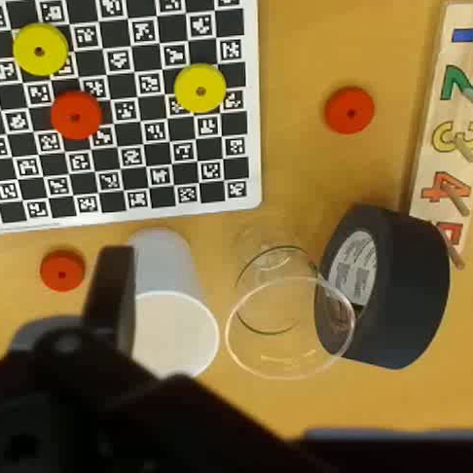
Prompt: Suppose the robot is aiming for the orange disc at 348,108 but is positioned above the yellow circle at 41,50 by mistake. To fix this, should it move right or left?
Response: Right.

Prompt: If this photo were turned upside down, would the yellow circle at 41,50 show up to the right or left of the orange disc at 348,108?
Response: Right.

